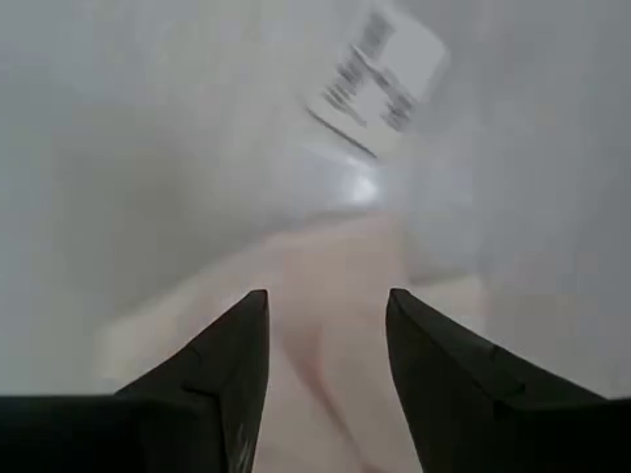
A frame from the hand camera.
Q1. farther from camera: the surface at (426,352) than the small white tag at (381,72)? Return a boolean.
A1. false

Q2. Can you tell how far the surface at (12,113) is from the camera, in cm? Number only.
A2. 13.7

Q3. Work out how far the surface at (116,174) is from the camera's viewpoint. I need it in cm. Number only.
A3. 14.4

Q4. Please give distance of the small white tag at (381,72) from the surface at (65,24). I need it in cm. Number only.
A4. 11.2

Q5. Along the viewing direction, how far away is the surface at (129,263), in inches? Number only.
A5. 5.8

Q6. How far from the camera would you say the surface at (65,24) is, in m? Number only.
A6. 0.137

